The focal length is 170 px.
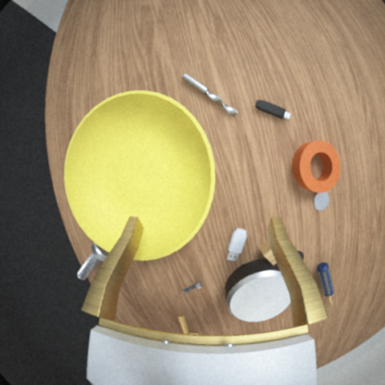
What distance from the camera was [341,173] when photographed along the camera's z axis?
161 millimetres

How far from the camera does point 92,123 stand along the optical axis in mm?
156

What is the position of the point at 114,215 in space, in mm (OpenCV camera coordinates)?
(-91, 27, 188)

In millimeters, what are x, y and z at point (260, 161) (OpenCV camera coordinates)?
(71, -33, 172)

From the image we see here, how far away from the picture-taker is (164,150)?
17.7cm

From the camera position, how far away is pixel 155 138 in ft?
0.578

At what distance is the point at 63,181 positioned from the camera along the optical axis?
0.203 meters

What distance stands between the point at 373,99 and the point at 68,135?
1.485ft

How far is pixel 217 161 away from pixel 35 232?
520 mm

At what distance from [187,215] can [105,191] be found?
0.103 meters

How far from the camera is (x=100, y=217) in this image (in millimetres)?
182

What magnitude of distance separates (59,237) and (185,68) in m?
0.568

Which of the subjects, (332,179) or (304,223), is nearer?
(332,179)

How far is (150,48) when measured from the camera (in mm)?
163

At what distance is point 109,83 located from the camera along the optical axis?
17.6 centimetres

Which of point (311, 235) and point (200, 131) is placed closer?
point (200, 131)
